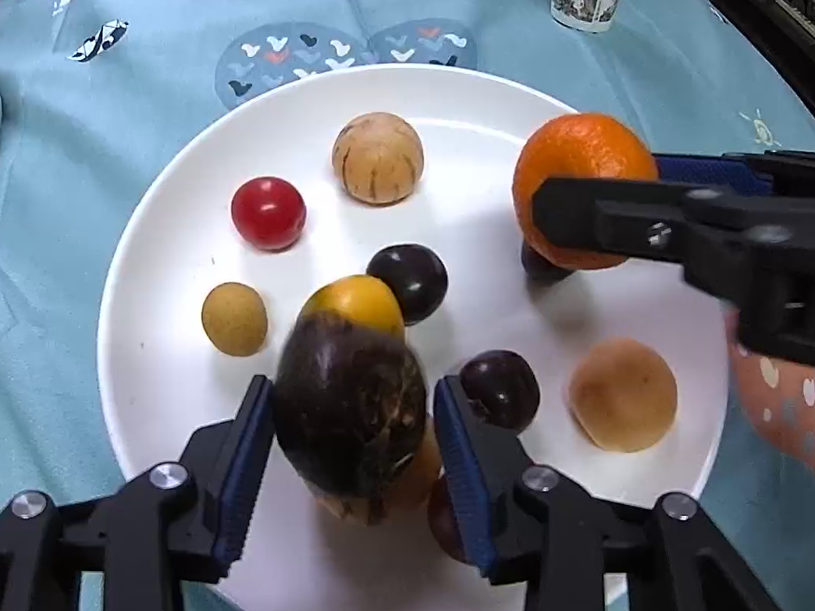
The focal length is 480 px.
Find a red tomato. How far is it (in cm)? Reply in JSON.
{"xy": [267, 207], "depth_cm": 18.7}
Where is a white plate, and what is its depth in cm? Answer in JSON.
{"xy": [380, 595], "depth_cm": 13.3}
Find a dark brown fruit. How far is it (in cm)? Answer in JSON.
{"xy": [350, 387], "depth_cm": 10.5}
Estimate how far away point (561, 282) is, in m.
0.199
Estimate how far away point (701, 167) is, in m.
0.112
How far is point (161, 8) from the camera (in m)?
0.301
